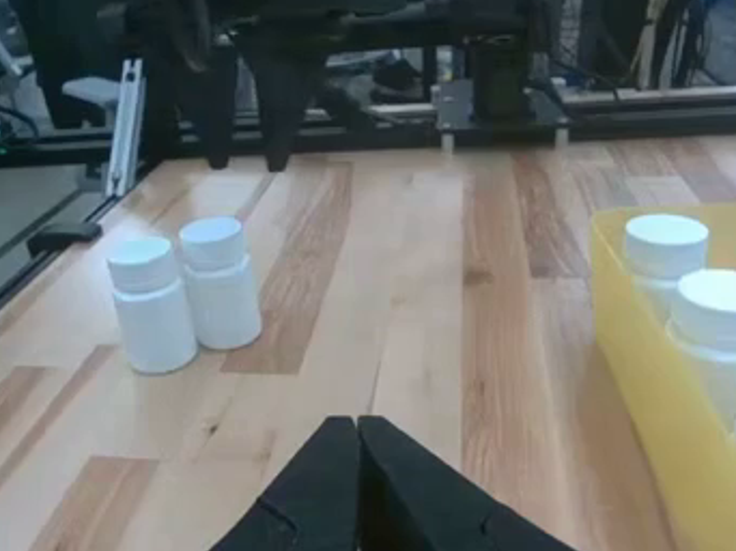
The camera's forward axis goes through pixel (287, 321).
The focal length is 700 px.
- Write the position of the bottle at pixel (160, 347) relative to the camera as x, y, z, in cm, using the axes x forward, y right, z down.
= [39.2, -7.4, 1.4]
